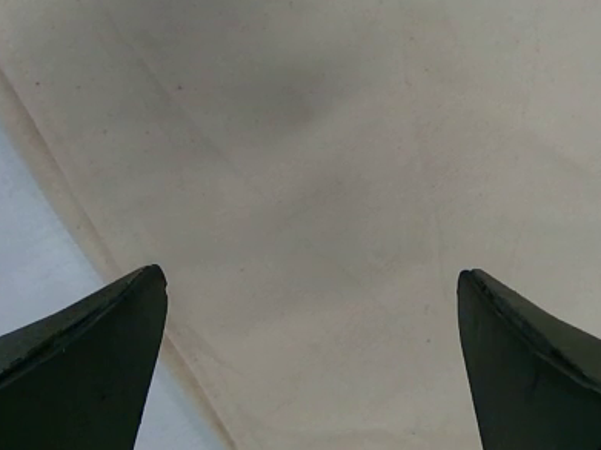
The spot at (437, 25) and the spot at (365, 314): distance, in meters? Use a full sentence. From the spot at (437, 25) to the spot at (365, 314) it is 0.119 meters.
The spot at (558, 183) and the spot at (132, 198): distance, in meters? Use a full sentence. From the spot at (558, 183) to the spot at (132, 198) it is 0.169 meters.
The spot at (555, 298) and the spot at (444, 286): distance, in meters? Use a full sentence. From the spot at (555, 298) to the spot at (444, 286) it is 0.058 meters.
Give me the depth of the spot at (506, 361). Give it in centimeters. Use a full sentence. The distance between the lens and the spot at (506, 361) is 10.6 centimeters.
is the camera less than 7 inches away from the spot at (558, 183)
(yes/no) no
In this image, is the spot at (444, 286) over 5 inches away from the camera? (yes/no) yes
